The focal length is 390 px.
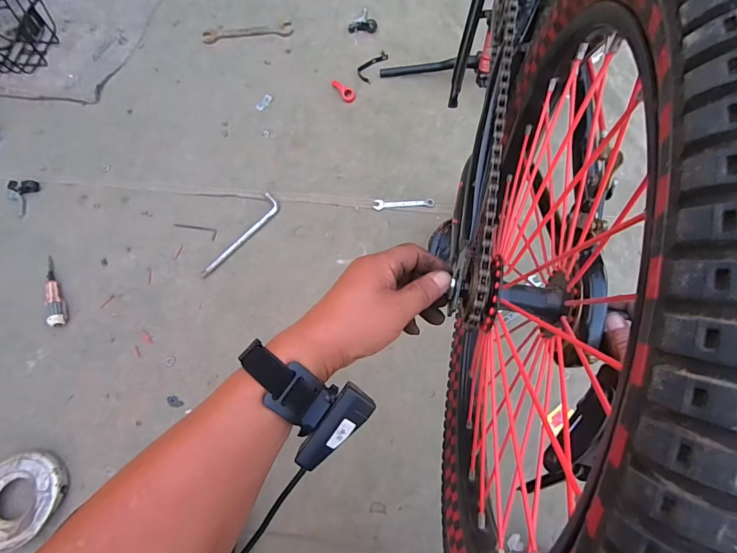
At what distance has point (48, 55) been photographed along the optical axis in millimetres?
1120

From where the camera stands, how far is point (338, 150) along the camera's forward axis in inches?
39.06

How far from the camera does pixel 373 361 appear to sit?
787 mm

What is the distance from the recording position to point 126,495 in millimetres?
229

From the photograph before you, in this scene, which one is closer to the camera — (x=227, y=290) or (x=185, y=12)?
(x=227, y=290)

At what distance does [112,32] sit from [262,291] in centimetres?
95.3

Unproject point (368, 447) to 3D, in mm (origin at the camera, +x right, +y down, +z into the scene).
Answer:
(1, 320, 729)

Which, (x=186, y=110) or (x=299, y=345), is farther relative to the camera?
(x=186, y=110)

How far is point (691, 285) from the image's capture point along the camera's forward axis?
9.9cm

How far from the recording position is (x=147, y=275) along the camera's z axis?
34.90 inches

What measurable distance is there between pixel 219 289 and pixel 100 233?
324 millimetres

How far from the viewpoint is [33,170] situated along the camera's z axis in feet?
3.24

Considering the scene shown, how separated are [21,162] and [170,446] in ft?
3.72

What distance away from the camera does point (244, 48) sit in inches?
44.31

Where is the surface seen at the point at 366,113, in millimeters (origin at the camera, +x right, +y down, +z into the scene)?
(-5, -427, 1029)

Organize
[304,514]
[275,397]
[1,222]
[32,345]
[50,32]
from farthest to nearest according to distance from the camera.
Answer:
[50,32] > [1,222] > [32,345] > [304,514] > [275,397]

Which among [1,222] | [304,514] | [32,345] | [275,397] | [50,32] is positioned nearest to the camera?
[275,397]

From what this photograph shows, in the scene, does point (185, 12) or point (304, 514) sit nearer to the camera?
point (304, 514)

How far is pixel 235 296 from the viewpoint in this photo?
34.04 inches

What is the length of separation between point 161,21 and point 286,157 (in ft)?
2.10

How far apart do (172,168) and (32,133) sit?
403 millimetres

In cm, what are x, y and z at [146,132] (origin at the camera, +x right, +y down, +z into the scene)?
(-57.7, -37.5, 102.7)

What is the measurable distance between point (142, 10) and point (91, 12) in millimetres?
165
